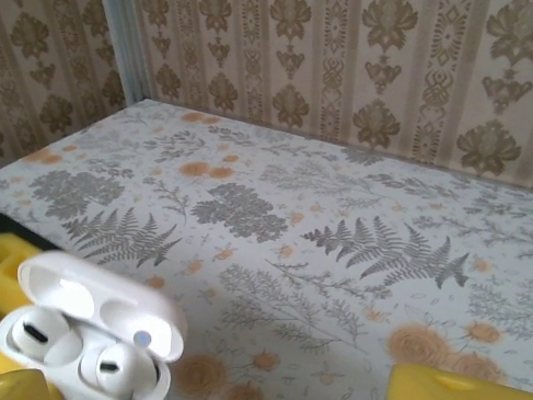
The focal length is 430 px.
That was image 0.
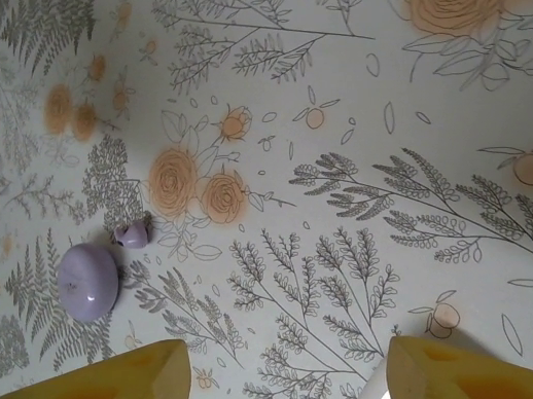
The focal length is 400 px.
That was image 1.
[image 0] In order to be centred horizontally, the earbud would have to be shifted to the right.
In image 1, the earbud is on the left.
